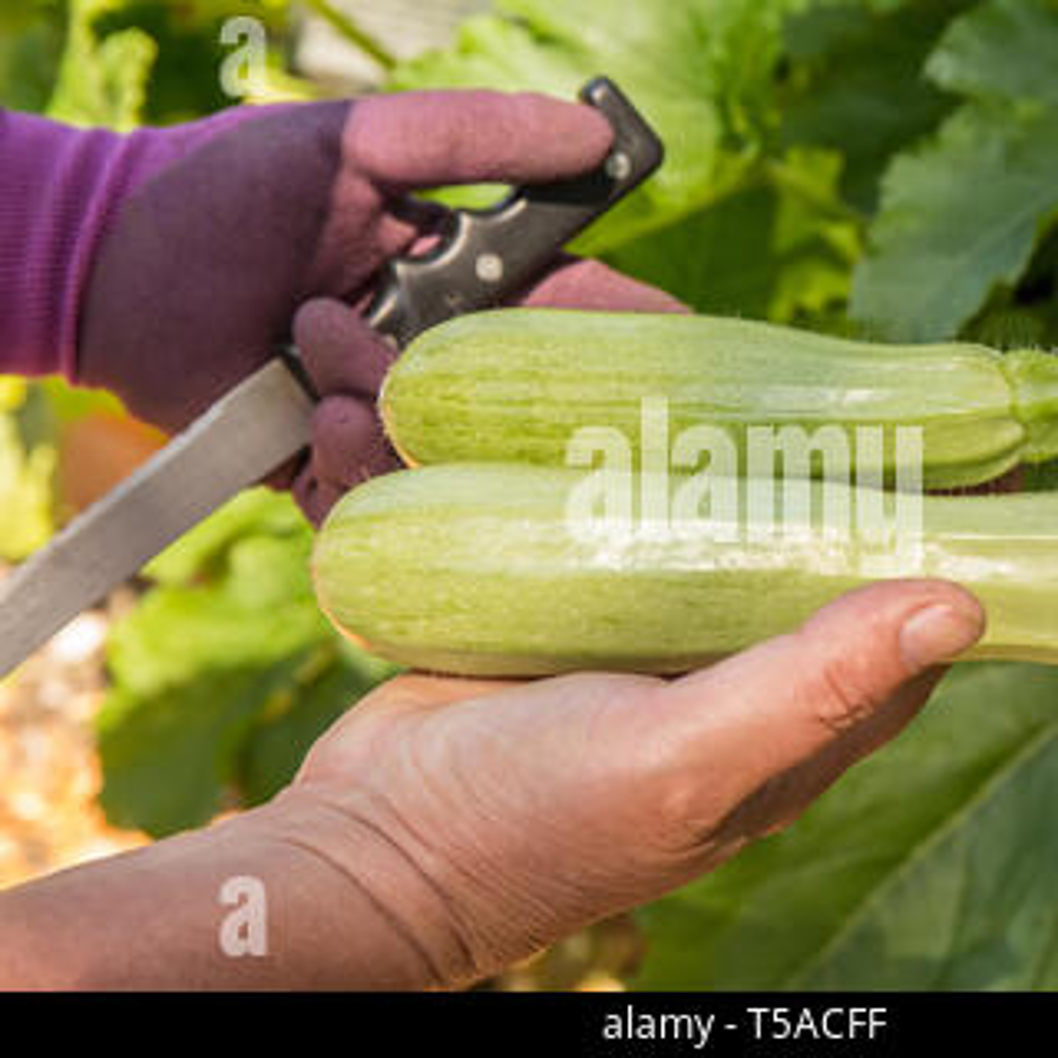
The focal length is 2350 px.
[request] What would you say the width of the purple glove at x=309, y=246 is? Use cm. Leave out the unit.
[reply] 8.3
